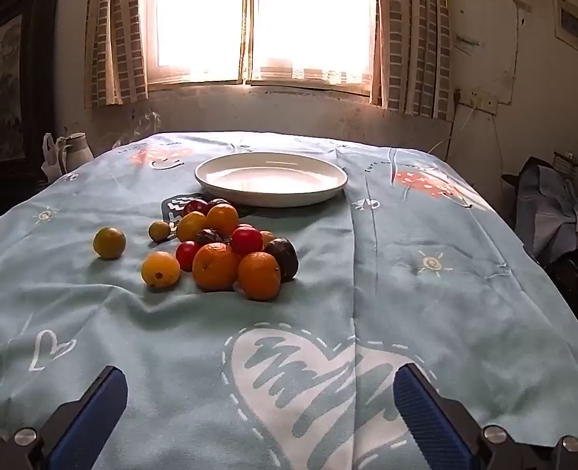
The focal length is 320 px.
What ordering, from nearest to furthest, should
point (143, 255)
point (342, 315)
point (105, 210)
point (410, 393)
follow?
point (410, 393) < point (342, 315) < point (143, 255) < point (105, 210)

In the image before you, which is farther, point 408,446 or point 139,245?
point 139,245

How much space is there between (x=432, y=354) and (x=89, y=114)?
1.790 metres

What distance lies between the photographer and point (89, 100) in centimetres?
117.9

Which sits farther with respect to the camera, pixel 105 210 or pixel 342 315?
pixel 105 210

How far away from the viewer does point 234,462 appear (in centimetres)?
13.8

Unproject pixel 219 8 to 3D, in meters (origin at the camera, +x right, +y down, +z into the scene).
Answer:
(-0.274, -1.018, 1.141)

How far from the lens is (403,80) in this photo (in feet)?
3.325

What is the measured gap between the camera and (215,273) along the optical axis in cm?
28.2

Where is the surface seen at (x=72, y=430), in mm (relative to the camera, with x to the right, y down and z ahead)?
(-56, 49, 57)

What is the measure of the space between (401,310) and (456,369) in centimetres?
7.8

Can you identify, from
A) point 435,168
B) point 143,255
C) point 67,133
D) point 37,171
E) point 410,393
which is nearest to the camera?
point 410,393

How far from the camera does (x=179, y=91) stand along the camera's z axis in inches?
51.50

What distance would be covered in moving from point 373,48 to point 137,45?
0.991 m

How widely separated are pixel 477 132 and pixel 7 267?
1584 mm

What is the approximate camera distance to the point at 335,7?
1110 millimetres

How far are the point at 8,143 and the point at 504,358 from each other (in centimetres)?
215.1

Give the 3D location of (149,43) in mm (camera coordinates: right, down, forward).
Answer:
(-647, -967, 1264)

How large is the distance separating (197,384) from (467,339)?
225 mm

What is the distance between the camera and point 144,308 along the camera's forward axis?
261 mm

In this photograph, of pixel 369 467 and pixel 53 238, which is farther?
pixel 53 238

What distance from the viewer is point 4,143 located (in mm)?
1252

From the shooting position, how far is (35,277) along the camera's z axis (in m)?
0.288
